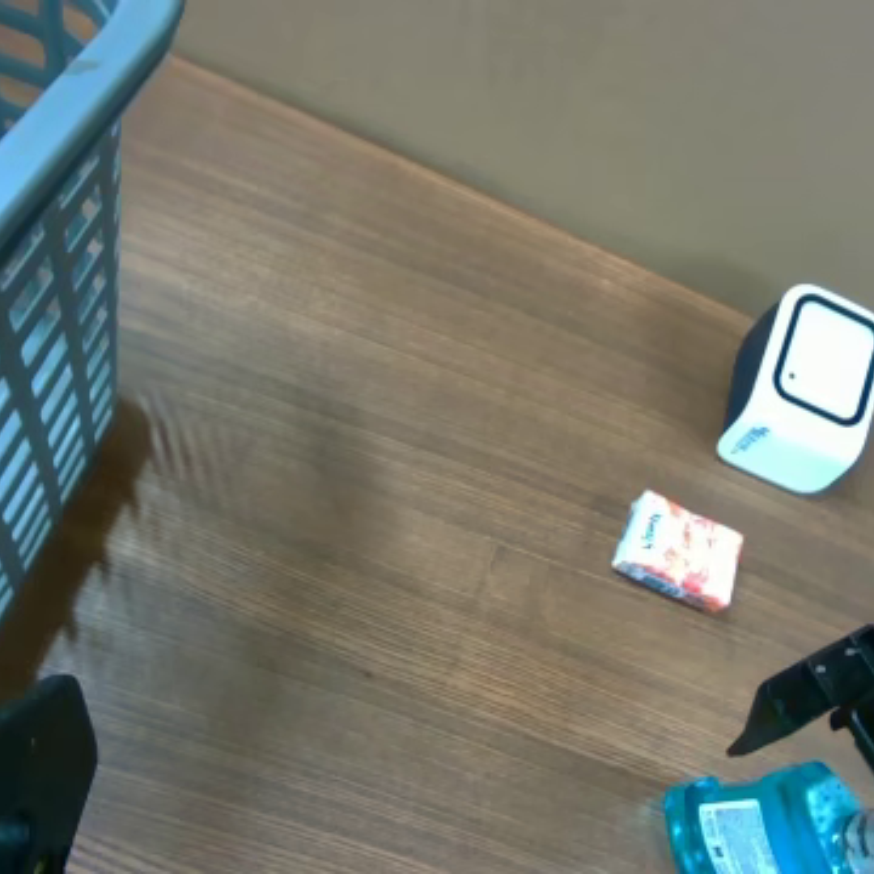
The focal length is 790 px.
<question>Lining up with the blue mouthwash bottle — what's the left/right and up/down move for the gripper?</question>
<answer>12.9 cm to the right, then 23.0 cm down</answer>
<question>Advance the TCP 23 cm along its approach direction: would it remain short of the blue mouthwash bottle? Answer yes or no.</question>
<answer>no</answer>
